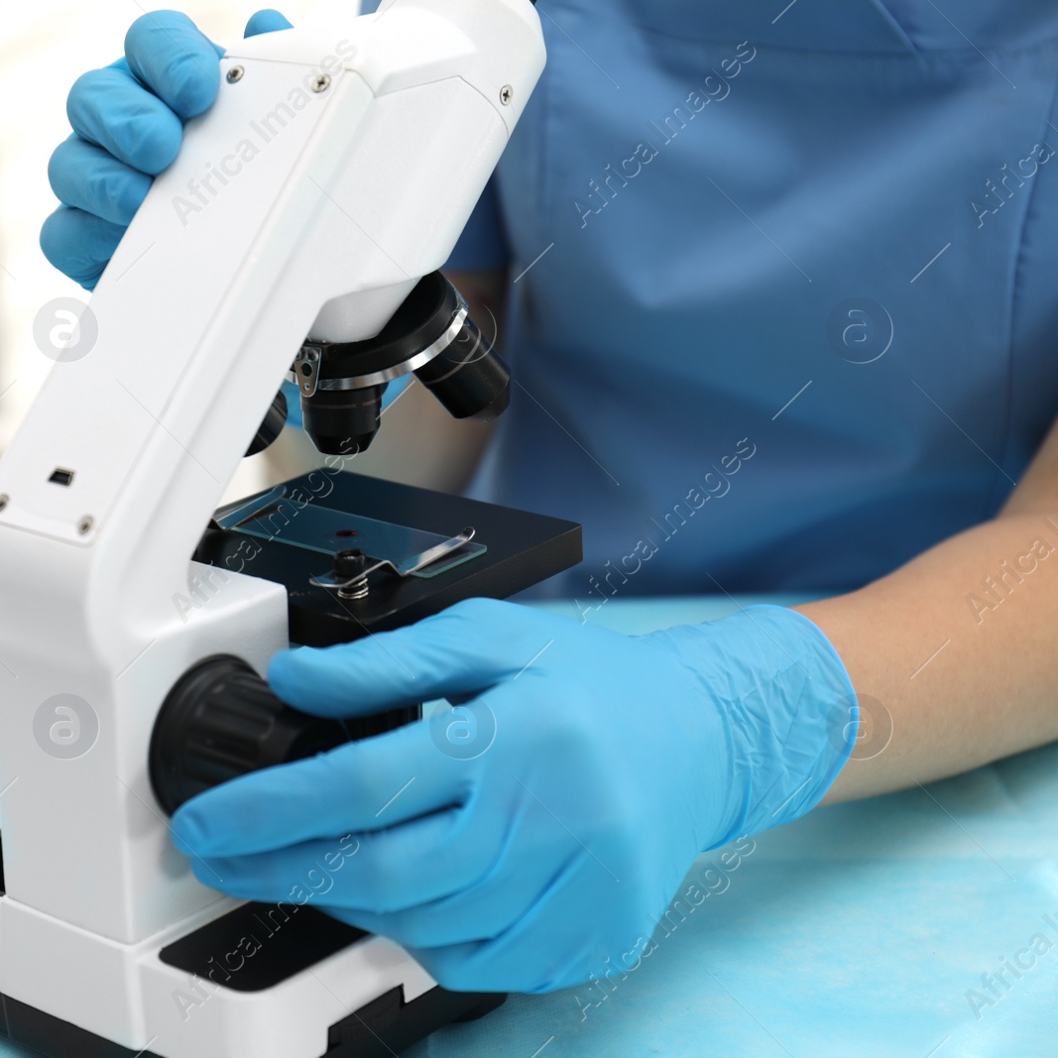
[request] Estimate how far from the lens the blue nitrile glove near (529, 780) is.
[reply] Roughly 54.3 cm from the viewpoint.
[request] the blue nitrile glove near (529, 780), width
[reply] Maybe 9.7 cm.
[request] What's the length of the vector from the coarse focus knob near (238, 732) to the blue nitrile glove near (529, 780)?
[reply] Just about 7.2 cm.
